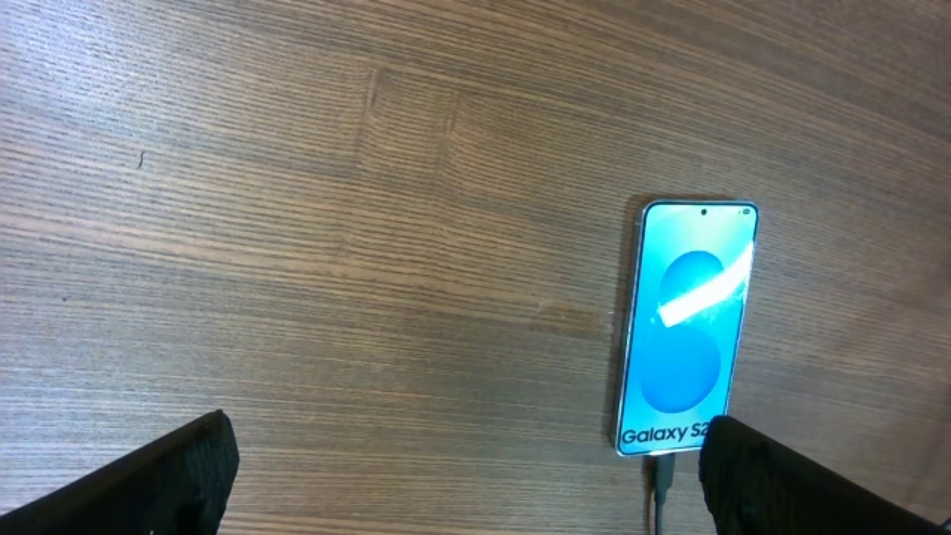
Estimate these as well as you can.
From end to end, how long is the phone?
Lengthwise, the phone comes in at around 0.144 m.
